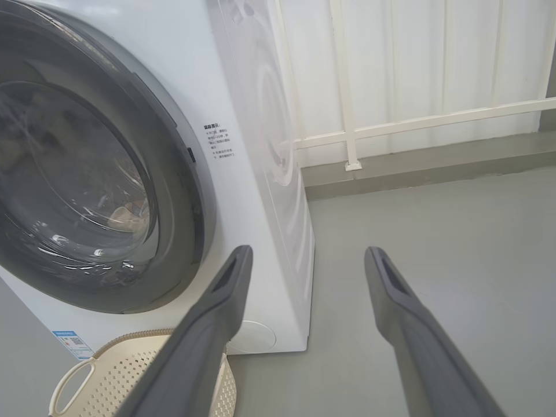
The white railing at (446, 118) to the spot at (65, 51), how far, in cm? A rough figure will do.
I get 113 cm.
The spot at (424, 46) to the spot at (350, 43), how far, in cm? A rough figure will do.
I get 26 cm.
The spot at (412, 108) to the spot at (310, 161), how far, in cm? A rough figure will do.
I get 45 cm.
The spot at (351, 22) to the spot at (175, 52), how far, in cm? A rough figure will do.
I get 85 cm.
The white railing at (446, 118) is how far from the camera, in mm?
It's about 1023 mm away.
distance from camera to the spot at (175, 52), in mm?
Depth: 333 mm.
